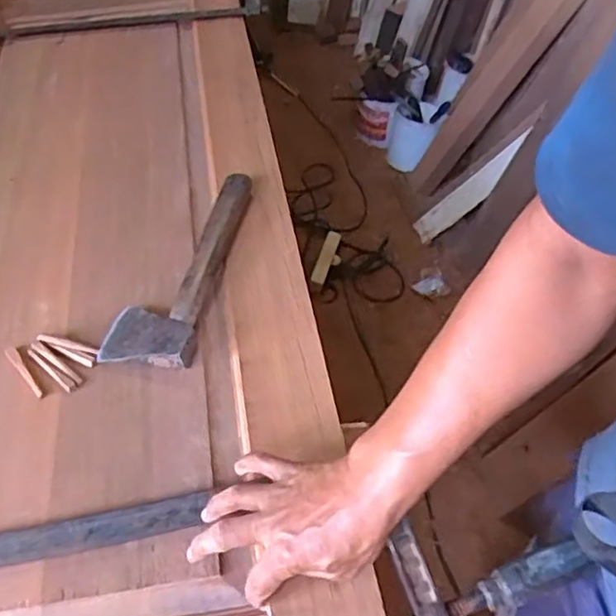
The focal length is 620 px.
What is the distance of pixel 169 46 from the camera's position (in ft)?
3.77

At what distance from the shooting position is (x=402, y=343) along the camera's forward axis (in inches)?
68.20

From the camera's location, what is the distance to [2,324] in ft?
2.43

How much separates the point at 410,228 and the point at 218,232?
1271mm

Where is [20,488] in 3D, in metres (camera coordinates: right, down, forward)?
(-0.289, 0.179, 0.620)

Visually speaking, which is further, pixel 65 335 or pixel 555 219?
pixel 65 335

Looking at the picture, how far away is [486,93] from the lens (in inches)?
76.46

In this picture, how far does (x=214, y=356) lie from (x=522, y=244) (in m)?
0.40

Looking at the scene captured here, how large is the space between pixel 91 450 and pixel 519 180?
1424mm

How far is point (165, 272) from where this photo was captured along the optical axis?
2.665 ft

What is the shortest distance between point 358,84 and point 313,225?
76.9 centimetres

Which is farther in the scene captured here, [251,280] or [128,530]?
[251,280]

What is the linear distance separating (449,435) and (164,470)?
305 millimetres

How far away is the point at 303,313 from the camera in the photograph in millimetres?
763

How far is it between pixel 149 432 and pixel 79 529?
117 mm

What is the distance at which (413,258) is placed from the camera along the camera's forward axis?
1.91 m

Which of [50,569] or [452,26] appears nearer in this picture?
[50,569]

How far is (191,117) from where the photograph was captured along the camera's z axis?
1.02 metres

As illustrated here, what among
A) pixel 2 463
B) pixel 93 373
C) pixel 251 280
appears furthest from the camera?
pixel 251 280

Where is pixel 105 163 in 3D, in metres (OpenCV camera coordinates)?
(-0.311, -0.222, 0.915)

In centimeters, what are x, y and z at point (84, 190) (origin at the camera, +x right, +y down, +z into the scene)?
(-32.9, -17.3, 87.8)

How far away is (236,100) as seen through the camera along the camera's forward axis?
3.388ft

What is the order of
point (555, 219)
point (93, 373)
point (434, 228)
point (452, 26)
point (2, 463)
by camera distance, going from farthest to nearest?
point (452, 26), point (434, 228), point (93, 373), point (2, 463), point (555, 219)
